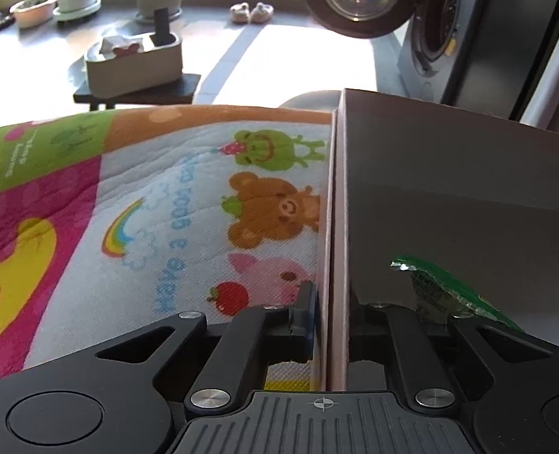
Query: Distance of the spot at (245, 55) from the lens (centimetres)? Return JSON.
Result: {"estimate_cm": 157.8}
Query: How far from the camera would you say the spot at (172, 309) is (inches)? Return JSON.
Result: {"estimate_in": 7.0}
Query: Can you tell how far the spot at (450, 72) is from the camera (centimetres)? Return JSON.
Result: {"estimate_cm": 101.7}
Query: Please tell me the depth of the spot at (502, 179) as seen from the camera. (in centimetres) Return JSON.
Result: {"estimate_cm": 21.2}
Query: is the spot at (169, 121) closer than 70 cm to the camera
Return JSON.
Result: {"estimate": true}
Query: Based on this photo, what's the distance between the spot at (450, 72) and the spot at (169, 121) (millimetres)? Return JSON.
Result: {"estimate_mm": 1018}
